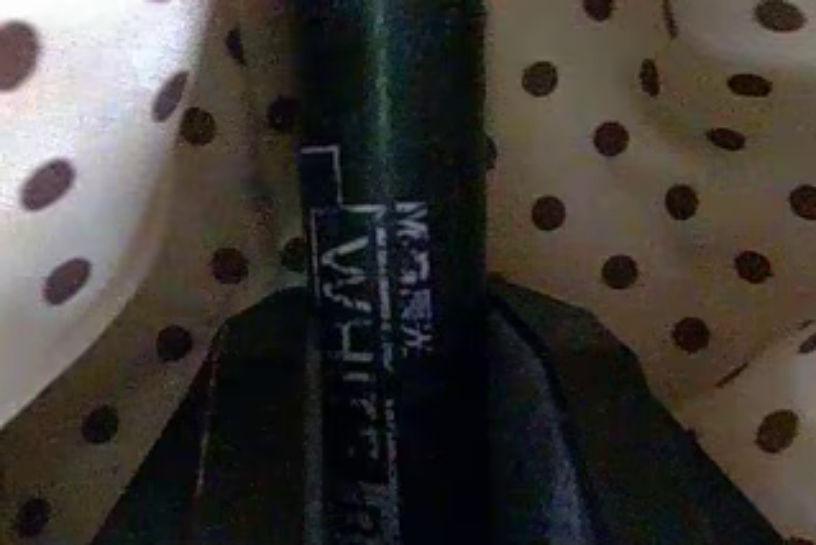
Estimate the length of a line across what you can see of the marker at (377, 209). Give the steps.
Real span ≈ 1.6 cm
Edge pixels: (305, 213), (484, 205)
Span in pixels = √((484 − 305)² + (213 − 205)²) = 179 px
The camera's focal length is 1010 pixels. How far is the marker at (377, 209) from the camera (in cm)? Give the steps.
Distance = focal length × real span ÷ span in pixels = 1010 × 1.6 ÷ 179 = 9.0 cm
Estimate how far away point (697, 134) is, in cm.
10.1
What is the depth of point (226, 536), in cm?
6.5
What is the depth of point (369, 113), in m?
0.086
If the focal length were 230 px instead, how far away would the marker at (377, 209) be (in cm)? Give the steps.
Distance = focal length × real span ÷ span in pixels = 230 × 1.6 ÷ 179 = 2.1 cm
